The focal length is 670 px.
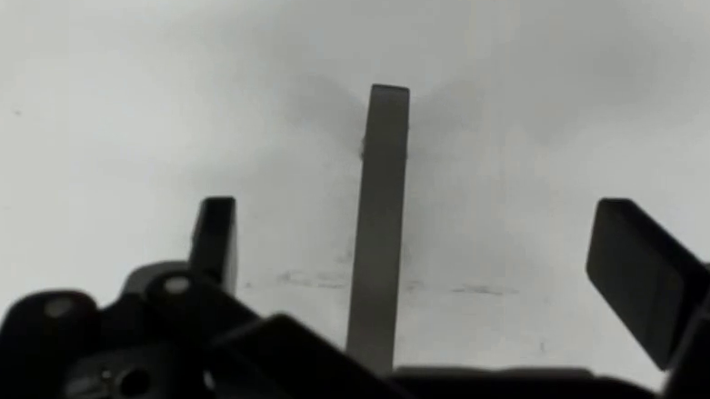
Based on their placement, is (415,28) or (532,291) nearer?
(532,291)

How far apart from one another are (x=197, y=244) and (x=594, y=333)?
136 mm

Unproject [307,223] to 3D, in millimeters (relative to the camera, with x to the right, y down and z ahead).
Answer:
(-16, 8, 219)

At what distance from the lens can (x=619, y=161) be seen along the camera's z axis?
232 mm

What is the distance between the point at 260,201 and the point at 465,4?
0.350ft

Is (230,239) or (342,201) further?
(342,201)

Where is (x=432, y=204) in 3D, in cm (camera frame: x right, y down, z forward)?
(2.5, 0.2, 22.4)

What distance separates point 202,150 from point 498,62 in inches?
4.32

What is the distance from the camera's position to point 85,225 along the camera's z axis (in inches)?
8.48

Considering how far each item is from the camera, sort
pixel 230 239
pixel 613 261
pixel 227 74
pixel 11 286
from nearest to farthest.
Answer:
pixel 230 239 < pixel 613 261 < pixel 11 286 < pixel 227 74

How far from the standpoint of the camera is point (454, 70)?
239 mm

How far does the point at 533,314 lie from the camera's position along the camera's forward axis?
214 mm

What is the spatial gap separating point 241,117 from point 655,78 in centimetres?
14.5

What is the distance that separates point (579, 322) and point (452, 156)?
0.212 ft

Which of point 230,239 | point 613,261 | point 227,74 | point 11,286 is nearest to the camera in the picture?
point 230,239

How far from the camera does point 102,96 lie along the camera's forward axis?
9.10 inches

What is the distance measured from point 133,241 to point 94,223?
0.015 meters

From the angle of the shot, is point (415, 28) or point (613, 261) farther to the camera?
point (415, 28)

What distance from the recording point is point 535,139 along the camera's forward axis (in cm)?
23.3

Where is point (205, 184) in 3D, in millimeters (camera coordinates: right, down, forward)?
(-51, -5, 222)

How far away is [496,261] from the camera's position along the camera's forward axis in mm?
219

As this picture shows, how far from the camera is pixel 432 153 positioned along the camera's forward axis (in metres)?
0.230

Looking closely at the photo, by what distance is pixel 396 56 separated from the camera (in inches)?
9.45
